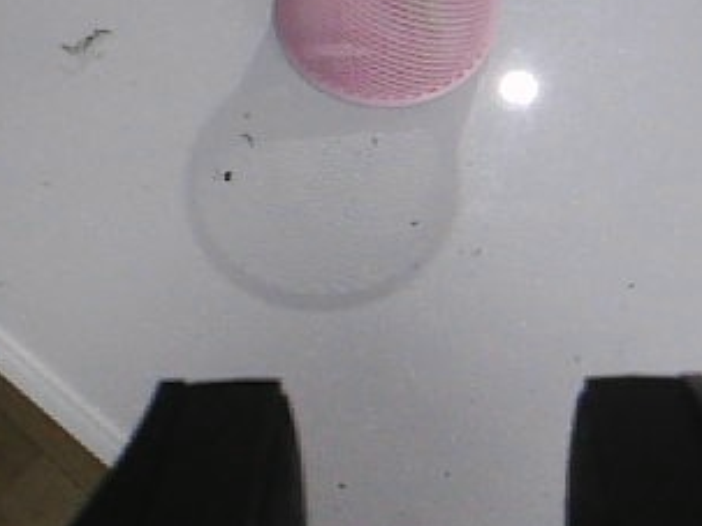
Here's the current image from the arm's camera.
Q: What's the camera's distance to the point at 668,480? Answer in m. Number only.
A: 0.099
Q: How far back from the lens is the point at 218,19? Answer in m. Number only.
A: 0.412
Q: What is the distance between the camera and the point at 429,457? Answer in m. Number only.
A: 0.352
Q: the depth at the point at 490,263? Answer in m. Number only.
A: 0.377
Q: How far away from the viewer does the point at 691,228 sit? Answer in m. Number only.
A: 0.383
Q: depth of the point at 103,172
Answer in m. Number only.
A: 0.387
